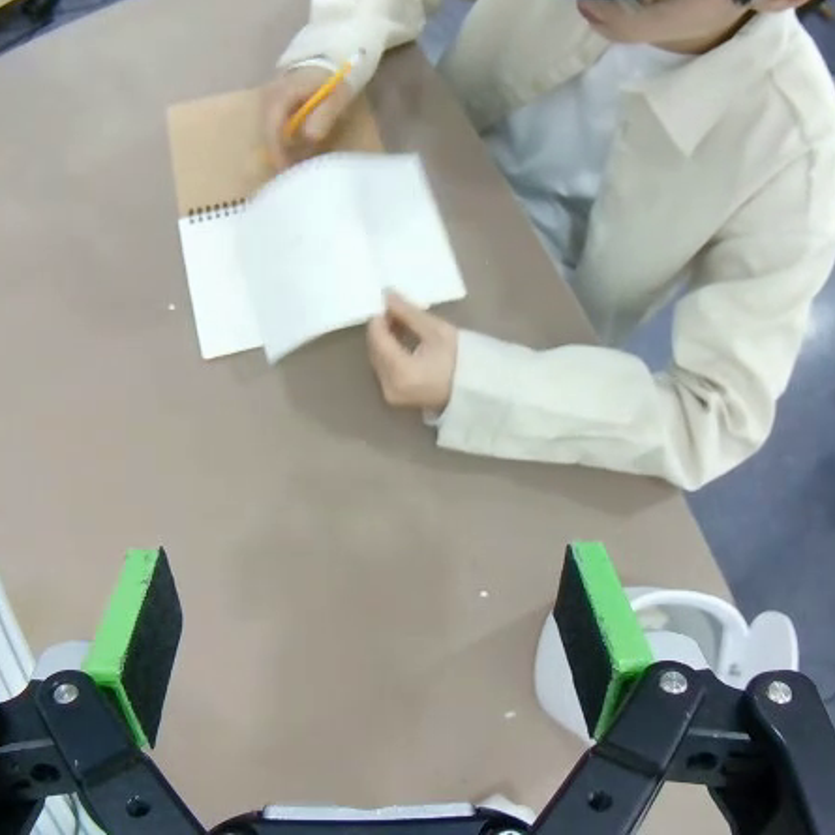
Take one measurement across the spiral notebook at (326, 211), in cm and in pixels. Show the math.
Real size: about 24.1 cm
Edge pixels: (180, 243), (428, 189)
Size in pixels = sqrt((428 - 180)^2 + (243 - 189)^2) = 254 px
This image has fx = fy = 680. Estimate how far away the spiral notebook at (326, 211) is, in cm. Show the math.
Depth = focal length * real size / size in pixels = 680 * 24.1 / 254 = 64.5 cm
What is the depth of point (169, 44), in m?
0.642
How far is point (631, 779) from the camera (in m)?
0.075
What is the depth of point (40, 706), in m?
0.082
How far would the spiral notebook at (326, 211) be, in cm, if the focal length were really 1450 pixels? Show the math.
Depth = focal length * real size / size in pixels = 1450 * 24.1 / 254 = 137.6 cm
